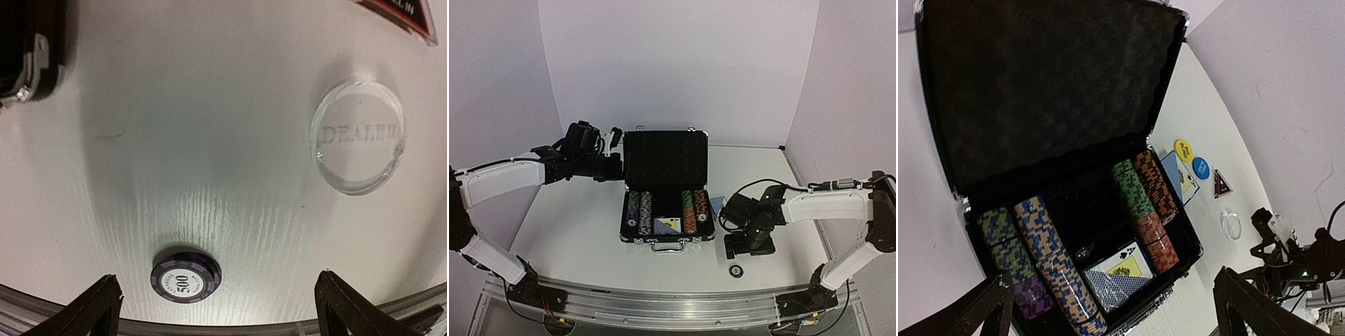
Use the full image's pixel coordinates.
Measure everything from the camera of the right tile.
| range to the card deck near column 1114, row 277 (meters) | 0.283 |
